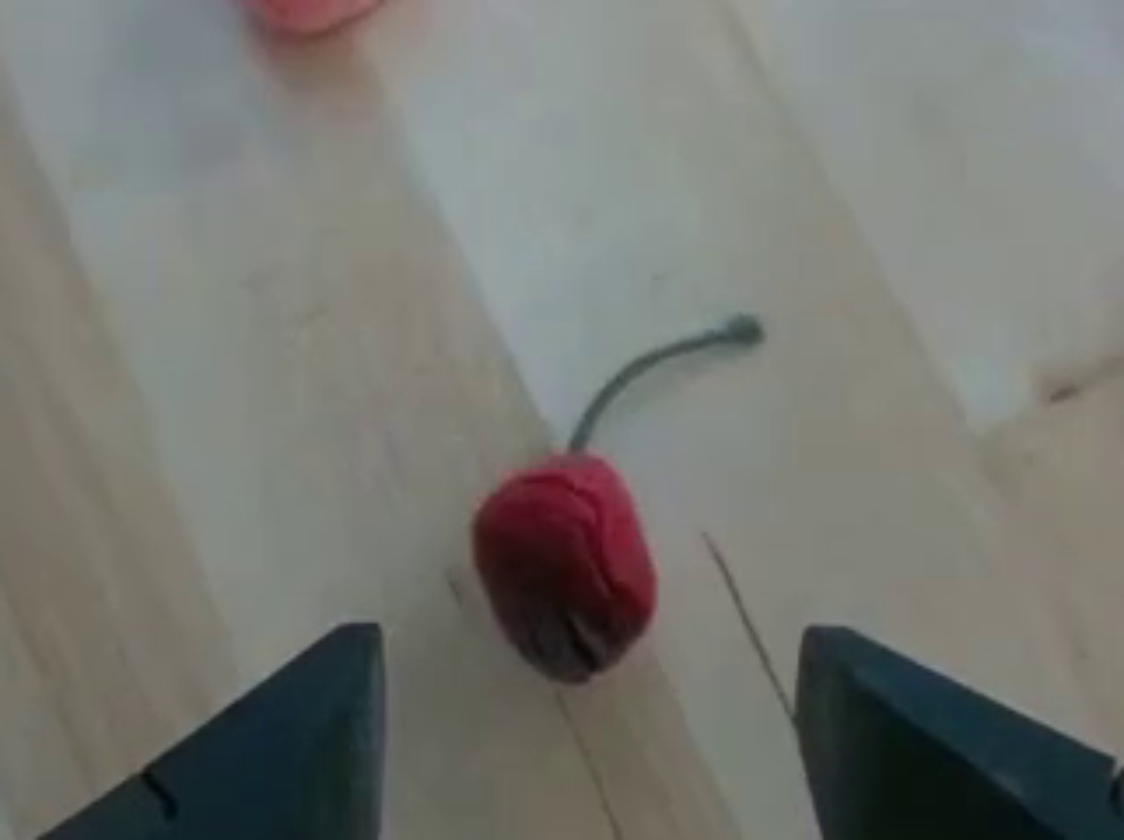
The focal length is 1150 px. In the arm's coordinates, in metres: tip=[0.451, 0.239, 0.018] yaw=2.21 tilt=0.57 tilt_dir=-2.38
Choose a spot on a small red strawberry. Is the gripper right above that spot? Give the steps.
Small red strawberry: at (562, 554)
Going straight down, the gripper lands at: (621, 686)
Offset right in the image ≈ -0.006 m
Offset up in the image ≈ 0.013 m
Image right, in the arm's axes = (cos(yaw), sin(yaw)) = (cos(2.21), sin(2.21)) = (-0.597, 0.803)
Image up, in the arm's axes = (-sin(yaw), cos(yaw)) = (-0.803, -0.597)
Move = offset right · image right + offset up · image up = -0.006 · (-0.597, 0.803) + 0.013 · (-0.803, -0.597) = (-0.007, -0.013) m
Goal = tip + move = (0.451, 0.239) + (-0.007, -0.013) = (0.444, 0.226) m
Distance to move = √((-0.007)² + (-0.013)²) = 0.015 m
Lined up (within 0.02 m)? 0.015 < 0.02, so yes
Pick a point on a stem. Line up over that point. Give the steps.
Stem: at (740, 330)
Going straight down, the gripper lands at: (621, 686)
Offset right in the image ≈ 0.015 m
Offset up in the image ≈ 0.042 m
Image right, in the arm's axes = (cos(yaw), sin(yaw)) = (cos(2.21), sin(2.21)) = (-0.597, 0.803)
Image up, in the arm's axes = (-sin(yaw), cos(yaw)) = (-0.803, -0.597)
Move = offset right · image right + offset up · image up = 0.015 · (-0.597, 0.803) + 0.042 · (-0.803, -0.597) = (-0.043, -0.013) m
Goal = tip + move = (0.451, 0.239) + (-0.043, -0.013) = (0.408, 0.226) m
Distance to move = √((-0.043)² + (-0.013)²) = 0.045 m
Lined up to begin with (within 0.02 m)? 0.045 ≥ 0.02, so no
